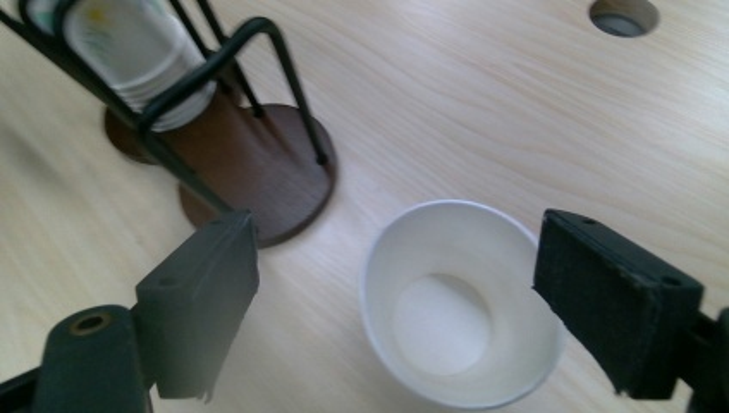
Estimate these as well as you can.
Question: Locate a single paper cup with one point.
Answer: 459,302

